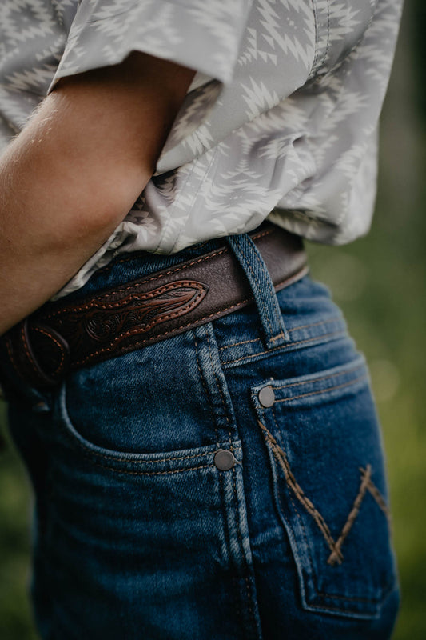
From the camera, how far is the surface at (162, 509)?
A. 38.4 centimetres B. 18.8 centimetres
A. 38.4 centimetres
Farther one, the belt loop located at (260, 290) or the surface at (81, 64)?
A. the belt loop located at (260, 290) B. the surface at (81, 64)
A. the belt loop located at (260, 290)
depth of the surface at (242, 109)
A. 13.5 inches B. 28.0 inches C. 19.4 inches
A. 13.5 inches
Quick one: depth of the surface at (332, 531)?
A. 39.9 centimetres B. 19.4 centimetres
A. 39.9 centimetres
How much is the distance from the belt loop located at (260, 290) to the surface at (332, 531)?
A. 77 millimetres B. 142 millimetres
B. 142 millimetres
